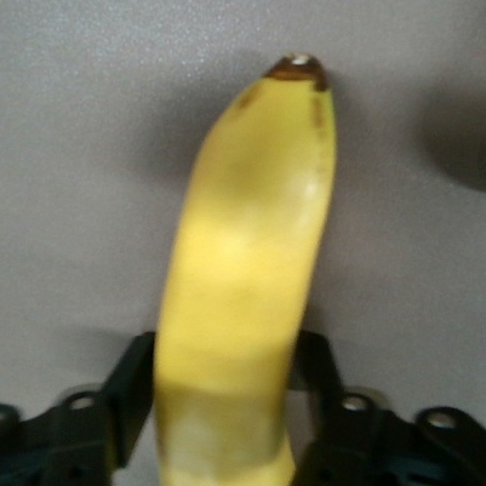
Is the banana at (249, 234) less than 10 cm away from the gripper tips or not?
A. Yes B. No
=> A
